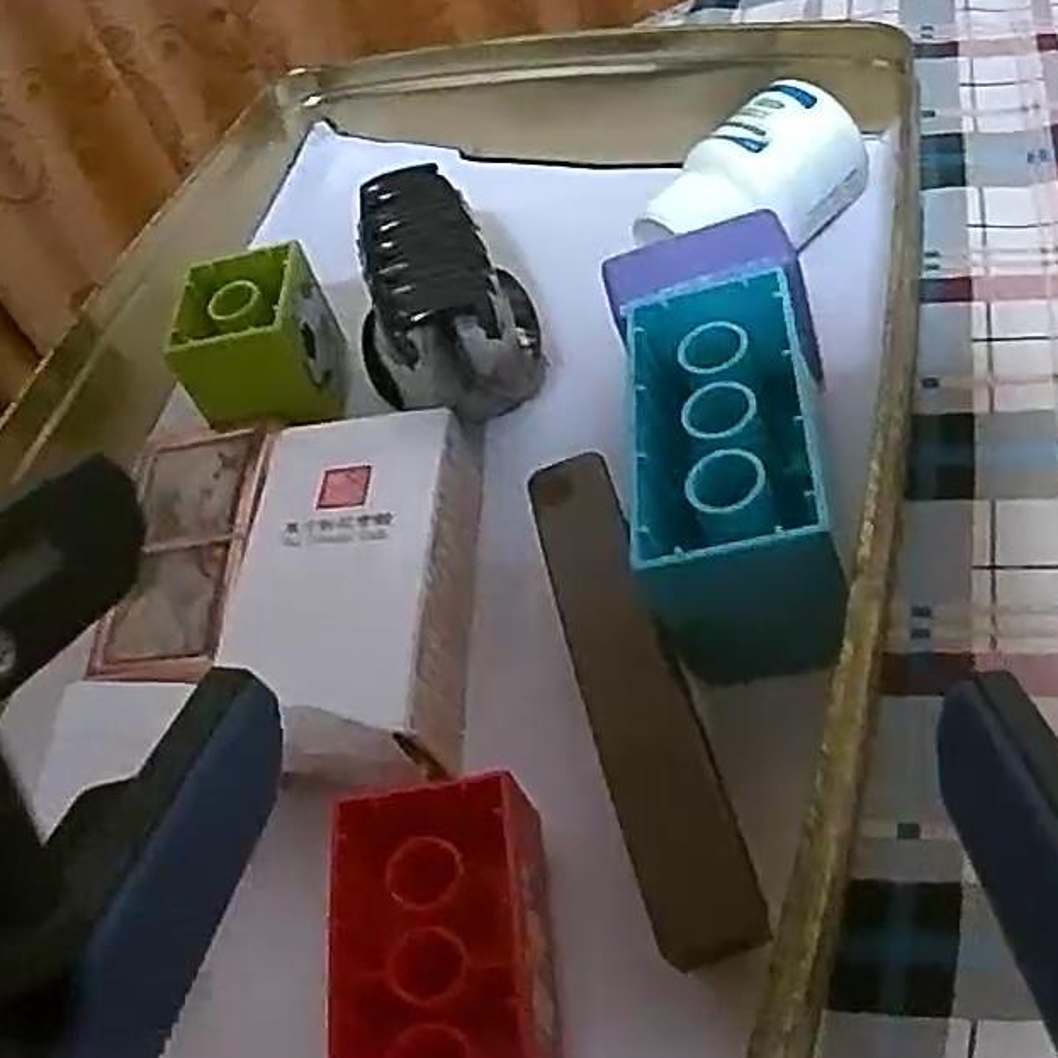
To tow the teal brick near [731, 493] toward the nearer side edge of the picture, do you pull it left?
no
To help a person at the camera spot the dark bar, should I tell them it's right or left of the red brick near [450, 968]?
right
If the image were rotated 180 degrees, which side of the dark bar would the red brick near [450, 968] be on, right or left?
right
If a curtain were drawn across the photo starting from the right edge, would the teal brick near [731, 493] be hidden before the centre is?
yes
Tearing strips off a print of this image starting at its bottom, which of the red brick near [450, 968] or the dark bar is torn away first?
the red brick
